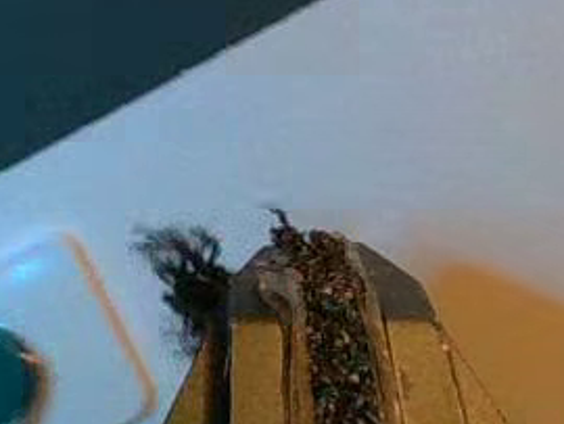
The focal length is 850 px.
Input: Looking at this photo, what's the depth of the small dark tuft at 180,264, in inches?
Output: 6.1
Input: I wonder if the point at 5,356 is further away from the camera than the point at 433,399.
Output: Yes.
Input: At what distance from the camera does the point at 101,218 appear, in inches?
Output: 6.2
Input: How far away does the point at 107,28 sit from the point where this was shot, in inches?
Output: 6.2
Input: Work out how far the point at 237,416 is from the camera's viewpoint. I need it in inches.
Output: 3.0
Input: Quick one: depth of the point at 67,299, in inches?
Output: 6.2
Input: Give the depth of the point at 494,291 relative to the camera. I need it in inches.
Output: 5.8
